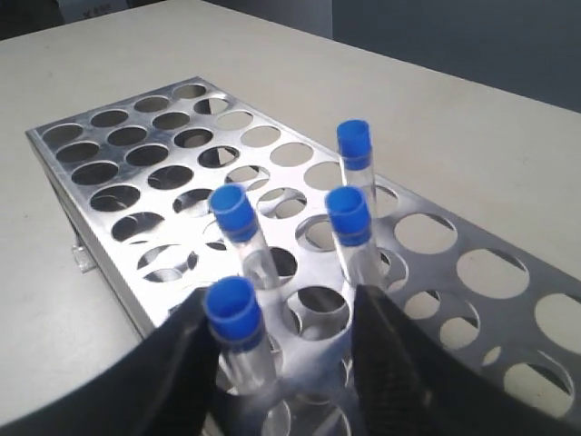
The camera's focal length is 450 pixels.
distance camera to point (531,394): 200 mm
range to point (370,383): 100 mm
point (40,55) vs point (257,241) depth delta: 500 mm
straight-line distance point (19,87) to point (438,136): 486 mm
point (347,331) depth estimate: 130 mm
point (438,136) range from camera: 378 mm
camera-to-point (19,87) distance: 544 mm
